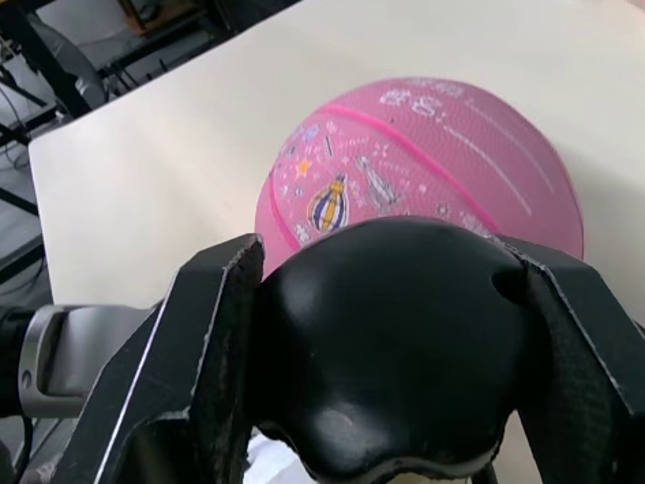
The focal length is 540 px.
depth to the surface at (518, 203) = 231 millimetres
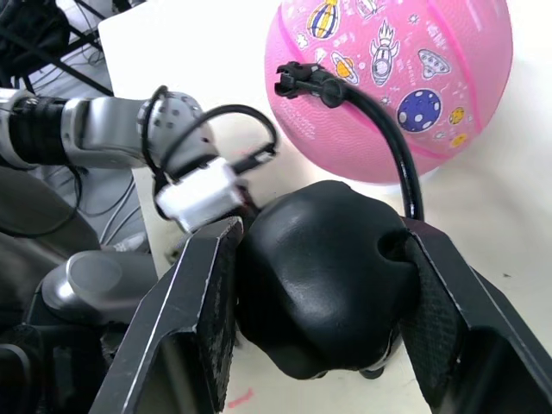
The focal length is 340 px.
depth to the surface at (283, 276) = 76 millimetres
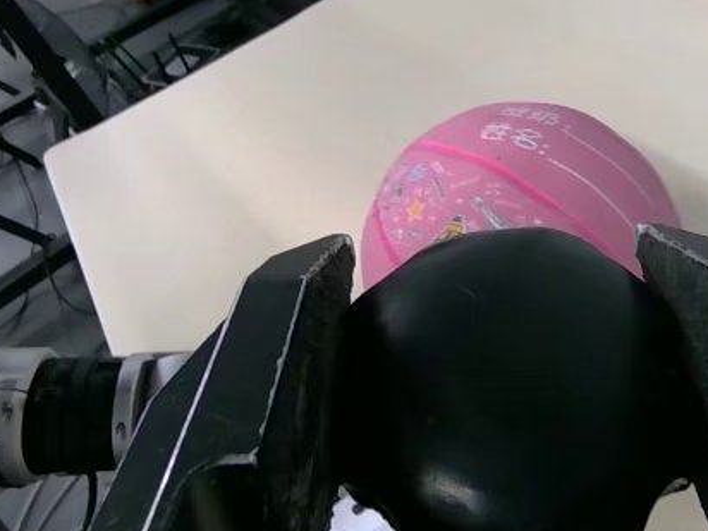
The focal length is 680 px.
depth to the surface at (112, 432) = 355 millimetres
